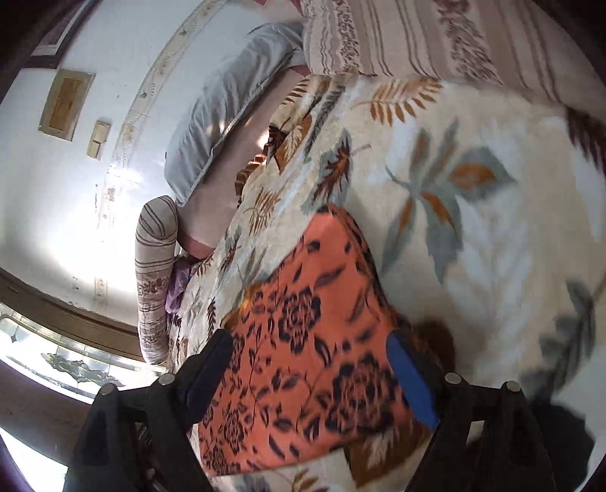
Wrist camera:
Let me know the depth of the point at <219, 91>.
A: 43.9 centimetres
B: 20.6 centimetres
A: 43.9 centimetres

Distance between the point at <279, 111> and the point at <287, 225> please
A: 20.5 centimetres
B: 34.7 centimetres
B: 34.7 centimetres

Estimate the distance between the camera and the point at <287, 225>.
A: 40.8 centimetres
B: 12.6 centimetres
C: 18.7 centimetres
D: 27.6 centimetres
A: 40.8 centimetres

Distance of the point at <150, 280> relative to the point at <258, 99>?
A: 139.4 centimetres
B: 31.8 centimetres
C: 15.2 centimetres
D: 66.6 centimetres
D: 66.6 centimetres

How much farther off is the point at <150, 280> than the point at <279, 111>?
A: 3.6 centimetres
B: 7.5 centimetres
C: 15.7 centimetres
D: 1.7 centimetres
C: 15.7 centimetres

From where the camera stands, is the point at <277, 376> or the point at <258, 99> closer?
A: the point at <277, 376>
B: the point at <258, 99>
A: the point at <277, 376>

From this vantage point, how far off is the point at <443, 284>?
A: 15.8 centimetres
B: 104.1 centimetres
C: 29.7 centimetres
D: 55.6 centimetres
A: 15.8 centimetres

